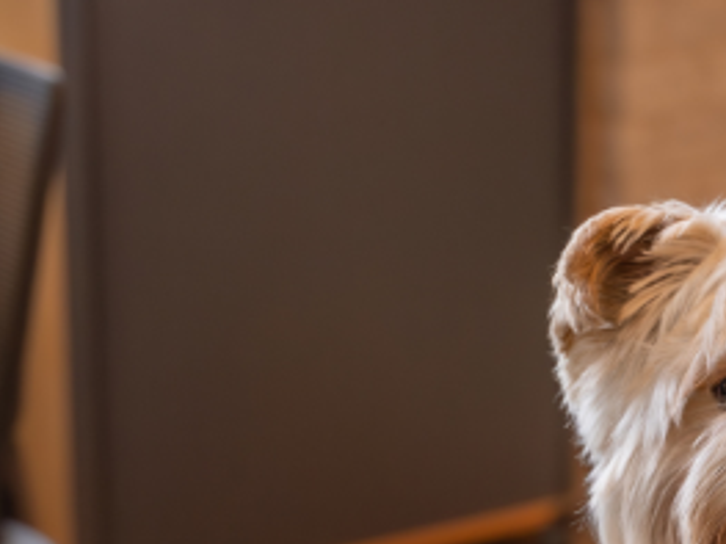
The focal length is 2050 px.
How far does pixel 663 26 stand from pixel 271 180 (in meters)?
0.69

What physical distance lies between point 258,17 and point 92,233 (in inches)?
15.2

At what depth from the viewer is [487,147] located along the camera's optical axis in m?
3.20

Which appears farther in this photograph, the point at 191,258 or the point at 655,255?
the point at 191,258

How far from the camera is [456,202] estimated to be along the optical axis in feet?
10.5

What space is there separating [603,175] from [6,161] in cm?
133

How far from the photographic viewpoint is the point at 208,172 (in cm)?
302

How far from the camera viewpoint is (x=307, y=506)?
10.7 feet

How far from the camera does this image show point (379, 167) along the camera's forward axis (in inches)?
123

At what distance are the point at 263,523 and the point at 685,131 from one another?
93 centimetres

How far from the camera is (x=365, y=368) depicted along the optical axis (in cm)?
324

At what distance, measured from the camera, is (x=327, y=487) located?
10.8 feet

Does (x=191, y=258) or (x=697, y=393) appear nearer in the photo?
(x=697, y=393)

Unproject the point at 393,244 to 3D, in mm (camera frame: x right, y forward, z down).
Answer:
(48, 3188, -43)

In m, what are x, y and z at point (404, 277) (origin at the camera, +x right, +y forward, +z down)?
(0.07, 3.22, 0.01)

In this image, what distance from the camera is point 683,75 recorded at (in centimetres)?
333

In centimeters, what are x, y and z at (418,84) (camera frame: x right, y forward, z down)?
(8, 312, -28)

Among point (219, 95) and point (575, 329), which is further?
point (219, 95)

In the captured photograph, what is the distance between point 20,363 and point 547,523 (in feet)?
5.08

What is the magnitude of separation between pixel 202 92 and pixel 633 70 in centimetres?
71

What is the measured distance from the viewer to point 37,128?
2.16m
